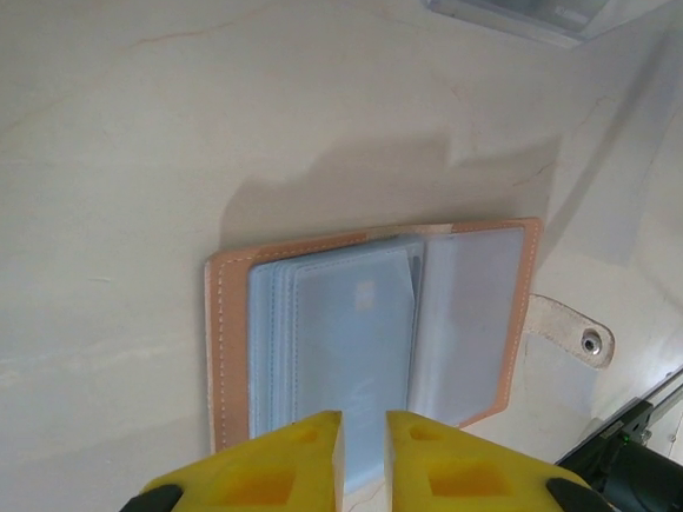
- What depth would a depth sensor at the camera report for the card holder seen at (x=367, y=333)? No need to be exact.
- around 160 millimeters
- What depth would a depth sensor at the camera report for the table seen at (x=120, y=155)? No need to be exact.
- around 112 millimeters
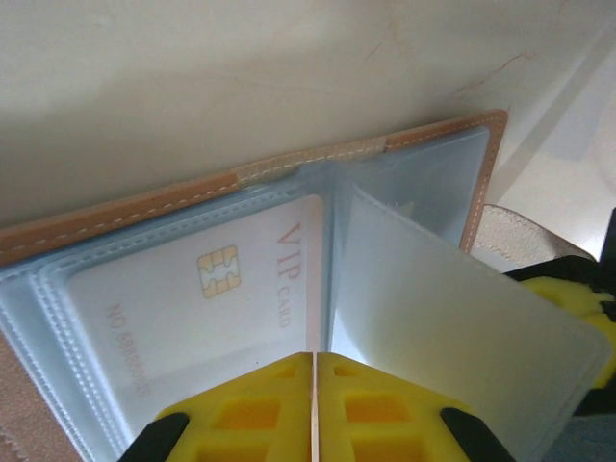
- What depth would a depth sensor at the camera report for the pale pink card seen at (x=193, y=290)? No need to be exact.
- around 85 millimeters
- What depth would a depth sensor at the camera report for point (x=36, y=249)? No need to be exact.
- around 64 millimeters
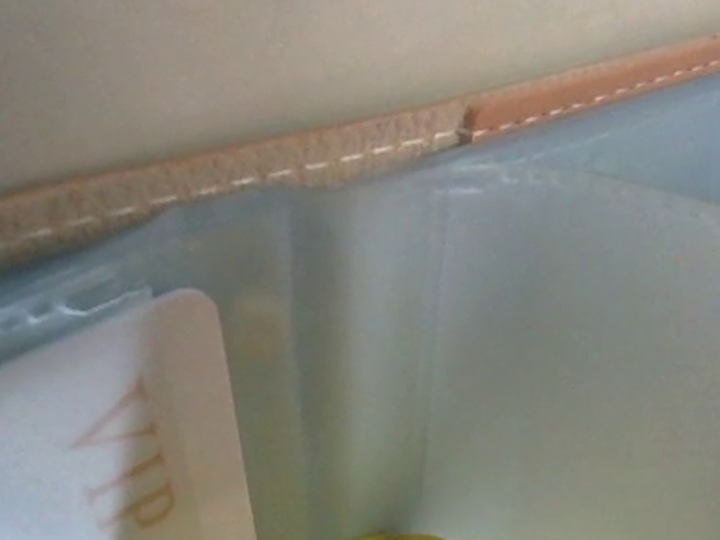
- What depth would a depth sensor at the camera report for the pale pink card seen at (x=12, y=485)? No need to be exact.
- around 59 millimeters
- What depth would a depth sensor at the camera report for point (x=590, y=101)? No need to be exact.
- around 79 millimeters
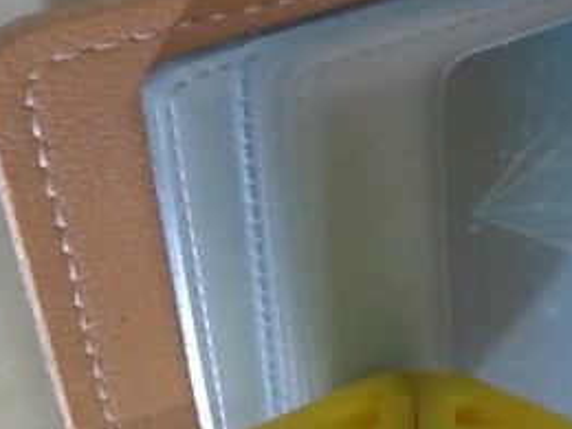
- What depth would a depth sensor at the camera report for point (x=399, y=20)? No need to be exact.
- around 72 millimeters
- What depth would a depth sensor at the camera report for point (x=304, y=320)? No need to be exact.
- around 84 millimeters
